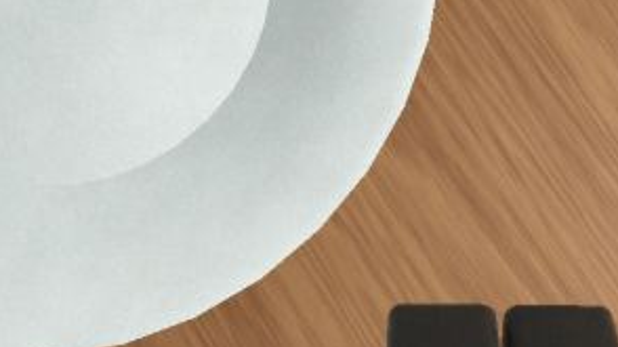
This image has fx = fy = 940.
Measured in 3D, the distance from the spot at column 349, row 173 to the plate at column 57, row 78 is three inches.
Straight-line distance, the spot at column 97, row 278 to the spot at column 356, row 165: two inches.
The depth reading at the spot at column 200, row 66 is eight inches.
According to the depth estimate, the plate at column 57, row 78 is eight inches from the camera.
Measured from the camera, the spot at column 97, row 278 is seven inches away.
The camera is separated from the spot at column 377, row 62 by seven inches.
